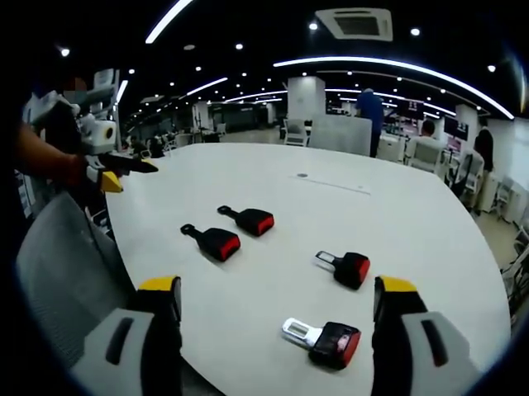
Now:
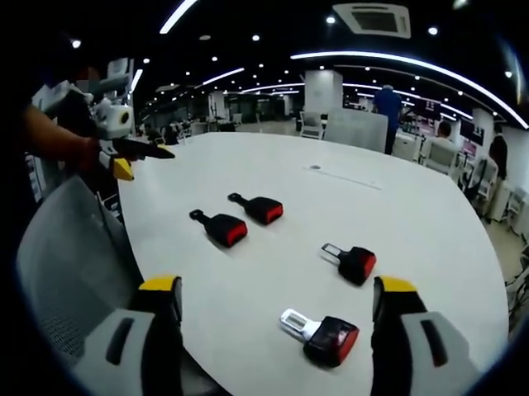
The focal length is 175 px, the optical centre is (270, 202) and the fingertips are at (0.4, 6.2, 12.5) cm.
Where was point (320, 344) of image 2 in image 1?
[324, 349]
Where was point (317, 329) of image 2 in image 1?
[320, 335]
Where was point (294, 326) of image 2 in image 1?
[297, 334]
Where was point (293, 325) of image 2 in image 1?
[295, 333]
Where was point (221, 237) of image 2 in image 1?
[214, 251]
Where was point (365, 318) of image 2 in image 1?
[366, 321]
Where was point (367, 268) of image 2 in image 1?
[362, 272]
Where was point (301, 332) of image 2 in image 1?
[304, 340]
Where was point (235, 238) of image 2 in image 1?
[228, 252]
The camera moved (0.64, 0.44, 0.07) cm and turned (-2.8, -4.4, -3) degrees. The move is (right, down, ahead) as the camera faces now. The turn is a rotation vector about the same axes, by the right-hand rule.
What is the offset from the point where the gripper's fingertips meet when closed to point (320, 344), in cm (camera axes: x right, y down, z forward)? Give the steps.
Same point in image 1: (324, 349)
Lens distortion: too large to triangulate
Estimated depth ≈ 11.9 cm
Right of the camera ≈ 4.7 cm
Down from the camera ≈ 13.4 cm
From the fingertips = (right, down, depth) − fingertips = (4.7, 13.4, 11.9) − (0.4, 6.2, 12.5) = (4.3, 7.2, -0.6) cm
If I closed now, would that point be between the fingertips? no
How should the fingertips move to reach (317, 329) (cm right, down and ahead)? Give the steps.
Same point in image 1: (320, 335)
Lens distortion: too large to triangulate
Estimated depth ≈ 13.5 cm
Right of the camera ≈ 4.7 cm
Down from the camera ≈ 12.7 cm
From the fingertips = (right, down, depth) − fingertips = (4.7, 12.7, 13.5) − (0.4, 6.2, 12.5) = (4.3, 6.5, 1.0) cm
If I closed now, would that point be between the fingertips? no
